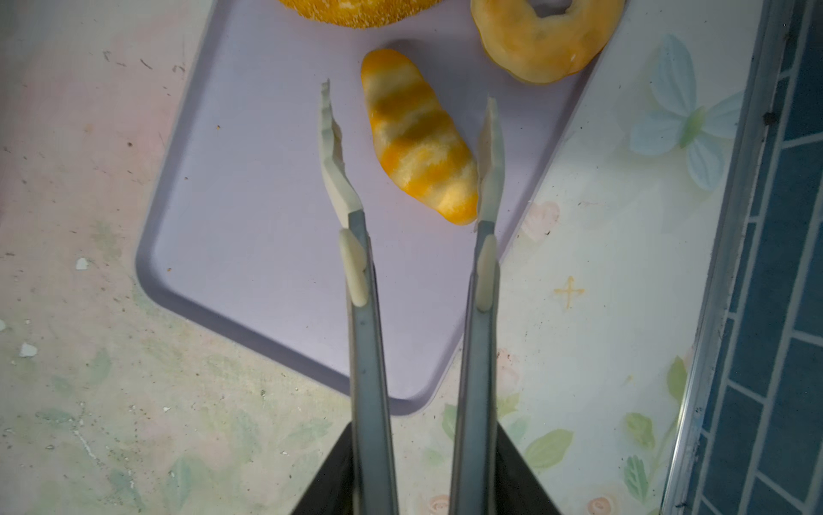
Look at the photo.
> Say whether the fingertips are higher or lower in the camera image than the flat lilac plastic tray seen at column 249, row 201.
lower
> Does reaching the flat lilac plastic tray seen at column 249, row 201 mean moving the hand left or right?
left
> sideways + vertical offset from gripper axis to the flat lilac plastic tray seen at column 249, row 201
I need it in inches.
5.4 in to the left; 1.1 in up
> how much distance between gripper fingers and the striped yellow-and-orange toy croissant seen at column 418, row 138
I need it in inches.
roughly 6.5 in
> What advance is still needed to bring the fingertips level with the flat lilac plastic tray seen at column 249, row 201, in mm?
roughly 175 mm
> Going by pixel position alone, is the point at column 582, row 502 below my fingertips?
yes
